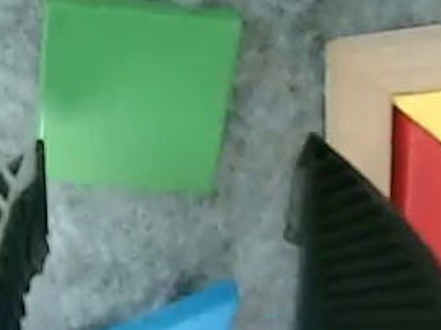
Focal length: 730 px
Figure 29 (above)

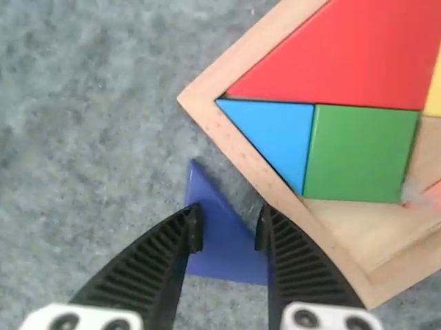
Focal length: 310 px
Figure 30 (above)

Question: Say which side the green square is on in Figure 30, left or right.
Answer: right

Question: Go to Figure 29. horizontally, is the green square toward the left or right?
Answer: left

